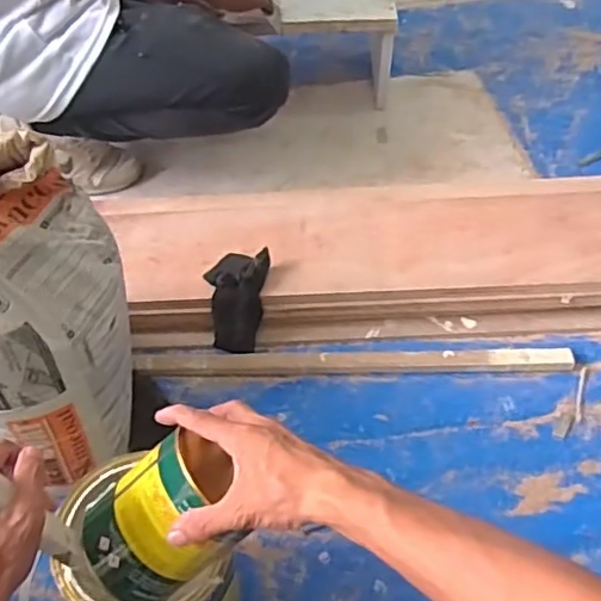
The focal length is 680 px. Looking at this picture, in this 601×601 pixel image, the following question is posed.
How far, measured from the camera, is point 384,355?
954 millimetres

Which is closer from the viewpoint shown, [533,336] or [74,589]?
[74,589]

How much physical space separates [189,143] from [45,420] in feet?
2.272

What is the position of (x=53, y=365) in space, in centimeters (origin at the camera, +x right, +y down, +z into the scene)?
(-25.6, 6.7, 68.3)

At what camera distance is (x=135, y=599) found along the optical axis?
1.830 ft

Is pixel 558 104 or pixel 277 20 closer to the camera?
pixel 277 20

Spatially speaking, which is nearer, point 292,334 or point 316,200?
point 292,334

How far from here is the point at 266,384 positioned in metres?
0.948

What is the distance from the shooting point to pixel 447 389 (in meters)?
0.940

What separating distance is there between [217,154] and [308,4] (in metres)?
0.326

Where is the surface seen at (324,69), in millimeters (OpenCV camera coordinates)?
(53, -521, 1547)

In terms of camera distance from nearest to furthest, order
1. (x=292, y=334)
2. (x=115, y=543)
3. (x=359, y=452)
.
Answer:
(x=115, y=543) < (x=359, y=452) < (x=292, y=334)

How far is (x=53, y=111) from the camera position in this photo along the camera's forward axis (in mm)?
1015

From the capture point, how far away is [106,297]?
73.5 cm

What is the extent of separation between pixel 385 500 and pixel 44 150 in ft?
1.592

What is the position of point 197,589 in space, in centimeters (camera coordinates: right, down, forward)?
(-8.8, 24.5, 57.0)

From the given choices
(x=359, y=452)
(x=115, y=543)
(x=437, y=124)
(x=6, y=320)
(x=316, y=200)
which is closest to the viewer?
(x=115, y=543)

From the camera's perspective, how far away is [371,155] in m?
1.275

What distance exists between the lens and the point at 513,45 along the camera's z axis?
1.548 m

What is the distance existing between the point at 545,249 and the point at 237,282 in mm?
449

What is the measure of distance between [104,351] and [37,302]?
0.329 feet

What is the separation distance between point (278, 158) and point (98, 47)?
39.7 centimetres

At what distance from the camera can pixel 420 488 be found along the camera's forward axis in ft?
2.778
